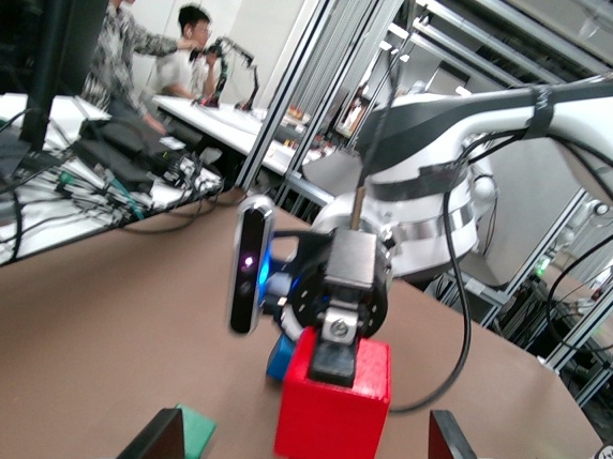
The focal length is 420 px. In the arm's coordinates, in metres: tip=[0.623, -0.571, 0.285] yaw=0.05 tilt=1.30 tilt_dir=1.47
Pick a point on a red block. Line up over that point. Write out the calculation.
Red block: pixel (329, 428)
Going straight down, the gripper lands: below the image
Gap right in the image ≈ 0.057 m
Gap up in the image ≈ 0.107 m
Image right, in the arm's axes = (cos(yaw), sin(yaw)) = (cos(0.05), sin(0.05)) = (0.999, 0.050)
Image up, in the arm's axes = (-sin(yaw), cos(yaw)) = (-0.050, 0.999)
Move = gap right × image right + gap up × image up = 0.057 × (0.999, 0.050) + 0.107 × (-0.050, 0.999) = (0.052, 0.110) m
New position = tip + move = (0.623, -0.571) + (0.052, 0.110) = (0.675, -0.461) m
Distance to move = √(0.052² + 0.110²) = 0.122 m
Lined up to begin with (within 0.02 m)? 0.122 ≥ 0.02, so no
